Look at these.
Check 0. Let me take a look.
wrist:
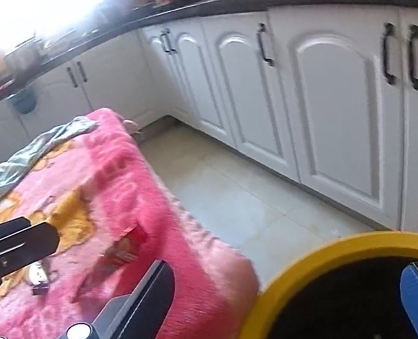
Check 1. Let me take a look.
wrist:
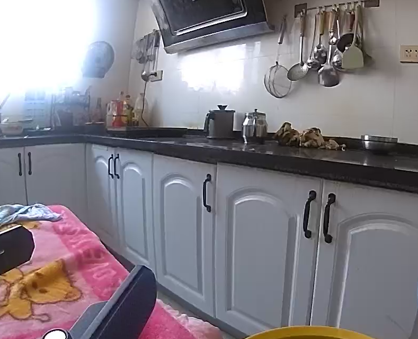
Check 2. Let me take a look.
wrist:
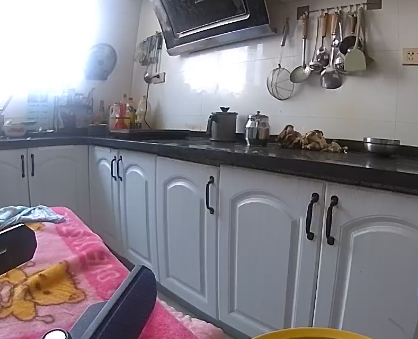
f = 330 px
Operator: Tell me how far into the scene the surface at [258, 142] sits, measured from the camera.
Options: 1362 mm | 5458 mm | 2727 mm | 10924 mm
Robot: 1362 mm
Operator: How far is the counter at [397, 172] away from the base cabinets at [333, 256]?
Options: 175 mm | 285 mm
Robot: 285 mm
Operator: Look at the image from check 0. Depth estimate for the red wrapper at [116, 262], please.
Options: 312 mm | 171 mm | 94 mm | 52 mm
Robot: 312 mm
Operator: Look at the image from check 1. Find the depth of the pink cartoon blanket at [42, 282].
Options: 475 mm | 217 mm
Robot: 475 mm
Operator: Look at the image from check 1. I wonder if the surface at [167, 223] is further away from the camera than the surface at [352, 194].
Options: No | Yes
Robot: Yes
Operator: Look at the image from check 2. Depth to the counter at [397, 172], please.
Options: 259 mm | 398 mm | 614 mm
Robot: 614 mm
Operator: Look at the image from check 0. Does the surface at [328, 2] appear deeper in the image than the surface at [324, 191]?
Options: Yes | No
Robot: No
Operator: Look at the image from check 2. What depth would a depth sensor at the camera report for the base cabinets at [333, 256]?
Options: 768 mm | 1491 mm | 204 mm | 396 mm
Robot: 768 mm
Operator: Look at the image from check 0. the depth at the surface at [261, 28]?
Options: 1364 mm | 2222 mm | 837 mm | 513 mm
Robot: 837 mm
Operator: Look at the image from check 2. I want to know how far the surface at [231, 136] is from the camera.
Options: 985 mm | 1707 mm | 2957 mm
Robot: 1707 mm
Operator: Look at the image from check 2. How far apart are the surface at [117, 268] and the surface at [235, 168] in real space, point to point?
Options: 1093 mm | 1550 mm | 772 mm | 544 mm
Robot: 544 mm
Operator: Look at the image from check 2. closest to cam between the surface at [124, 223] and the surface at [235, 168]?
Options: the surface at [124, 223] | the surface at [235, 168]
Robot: the surface at [235, 168]
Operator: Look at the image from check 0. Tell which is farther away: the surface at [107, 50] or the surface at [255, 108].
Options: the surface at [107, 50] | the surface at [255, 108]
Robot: the surface at [107, 50]
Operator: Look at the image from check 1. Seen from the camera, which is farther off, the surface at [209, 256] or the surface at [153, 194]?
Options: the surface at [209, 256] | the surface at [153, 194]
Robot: the surface at [153, 194]
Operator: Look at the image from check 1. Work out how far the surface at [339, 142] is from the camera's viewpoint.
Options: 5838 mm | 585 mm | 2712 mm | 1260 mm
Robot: 1260 mm
